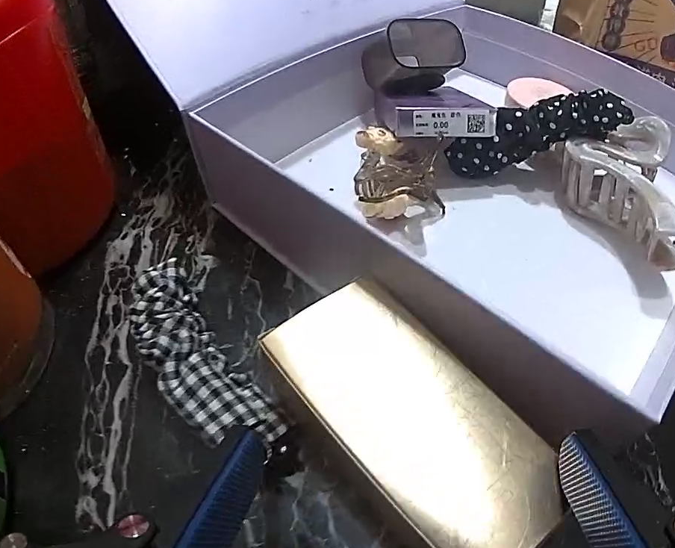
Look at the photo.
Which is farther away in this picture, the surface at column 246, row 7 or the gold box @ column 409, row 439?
The surface at column 246, row 7

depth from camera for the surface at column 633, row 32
About 23.3cm

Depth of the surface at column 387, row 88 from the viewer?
About 24.4cm

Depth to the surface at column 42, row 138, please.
About 18.2cm

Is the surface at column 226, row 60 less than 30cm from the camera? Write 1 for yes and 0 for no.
1

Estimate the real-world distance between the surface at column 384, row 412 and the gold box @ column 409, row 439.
About 1.0cm

